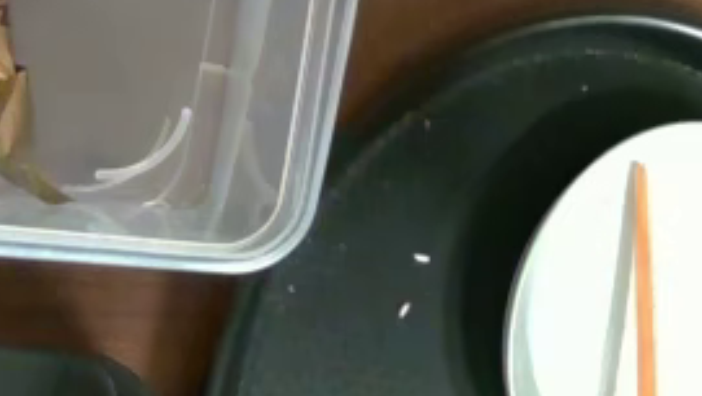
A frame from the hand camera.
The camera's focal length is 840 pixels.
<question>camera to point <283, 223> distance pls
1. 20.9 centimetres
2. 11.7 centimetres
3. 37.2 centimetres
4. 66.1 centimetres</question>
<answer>1</answer>
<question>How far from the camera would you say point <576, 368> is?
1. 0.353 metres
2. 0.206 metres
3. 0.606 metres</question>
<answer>1</answer>
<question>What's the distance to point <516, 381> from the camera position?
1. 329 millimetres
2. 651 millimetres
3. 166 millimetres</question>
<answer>1</answer>
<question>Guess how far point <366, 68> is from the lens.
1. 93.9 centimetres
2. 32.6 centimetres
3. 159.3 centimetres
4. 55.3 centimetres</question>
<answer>2</answer>
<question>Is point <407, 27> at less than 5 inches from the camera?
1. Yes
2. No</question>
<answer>2</answer>
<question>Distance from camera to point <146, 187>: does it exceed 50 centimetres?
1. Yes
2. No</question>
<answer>2</answer>
